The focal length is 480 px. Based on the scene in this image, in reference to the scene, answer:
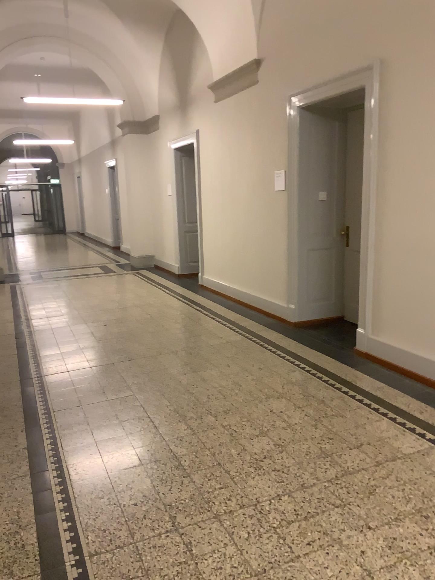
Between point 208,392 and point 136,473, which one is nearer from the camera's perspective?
point 136,473

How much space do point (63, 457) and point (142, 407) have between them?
741 mm

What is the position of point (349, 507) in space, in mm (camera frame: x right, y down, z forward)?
(640, 1083, 2322)

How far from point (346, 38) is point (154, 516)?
13.1 ft

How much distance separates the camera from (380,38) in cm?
383

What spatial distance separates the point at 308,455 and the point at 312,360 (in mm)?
1584

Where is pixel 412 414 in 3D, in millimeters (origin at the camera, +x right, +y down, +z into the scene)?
(1305, 873, 3201)

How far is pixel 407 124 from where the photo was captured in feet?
12.0

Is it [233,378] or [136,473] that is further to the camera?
[233,378]

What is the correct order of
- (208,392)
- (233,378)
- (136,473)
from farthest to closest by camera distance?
(233,378) → (208,392) → (136,473)

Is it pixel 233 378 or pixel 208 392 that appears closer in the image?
pixel 208 392

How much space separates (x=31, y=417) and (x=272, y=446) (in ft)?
5.61

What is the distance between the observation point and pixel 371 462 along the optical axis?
269 centimetres

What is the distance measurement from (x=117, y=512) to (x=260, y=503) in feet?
2.30

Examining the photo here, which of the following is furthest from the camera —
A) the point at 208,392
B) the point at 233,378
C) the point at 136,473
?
the point at 233,378

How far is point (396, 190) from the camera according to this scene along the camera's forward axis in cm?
386

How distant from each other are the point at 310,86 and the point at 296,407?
3.02m

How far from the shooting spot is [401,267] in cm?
389

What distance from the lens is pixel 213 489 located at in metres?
2.50

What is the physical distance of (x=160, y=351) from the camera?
4.67m

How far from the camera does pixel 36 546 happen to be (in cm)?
213

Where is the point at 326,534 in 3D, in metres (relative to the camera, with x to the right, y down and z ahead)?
(0.49, 1.12, 2.15)

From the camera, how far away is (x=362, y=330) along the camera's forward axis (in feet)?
14.4
